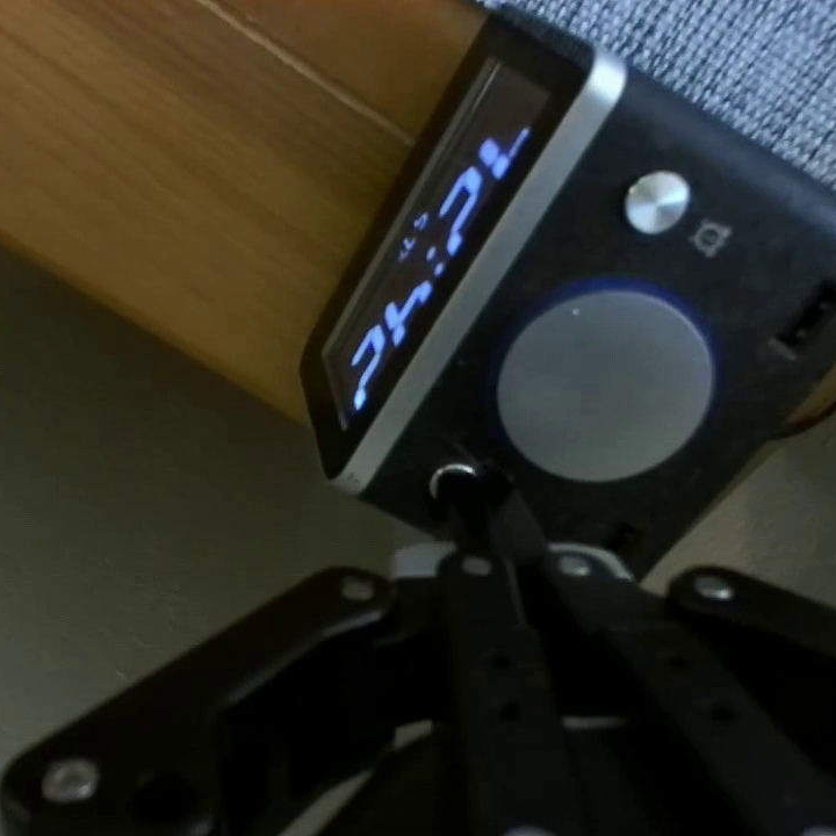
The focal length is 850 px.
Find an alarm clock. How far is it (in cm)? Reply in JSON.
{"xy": [576, 319], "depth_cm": 15.5}
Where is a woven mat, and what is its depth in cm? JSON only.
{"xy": [797, 94], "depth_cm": 19.6}
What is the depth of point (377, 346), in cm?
19.1
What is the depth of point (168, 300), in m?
0.23
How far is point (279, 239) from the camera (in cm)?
22.2
